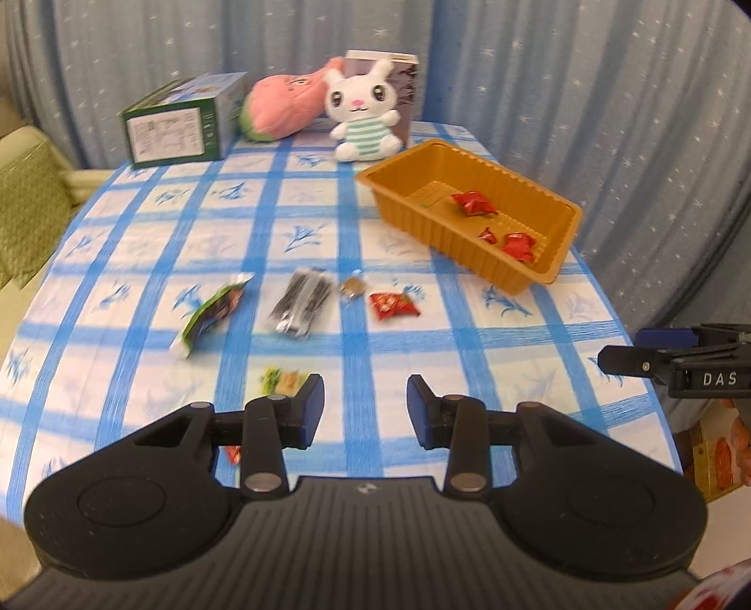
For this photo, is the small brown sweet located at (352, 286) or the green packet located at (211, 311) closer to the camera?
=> The green packet.
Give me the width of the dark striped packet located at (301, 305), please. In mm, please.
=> Approx. 41 millimetres.
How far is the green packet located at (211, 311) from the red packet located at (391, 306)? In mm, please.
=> Approx. 182 millimetres.
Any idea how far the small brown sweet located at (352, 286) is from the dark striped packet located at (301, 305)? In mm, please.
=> Approx. 65 millimetres.
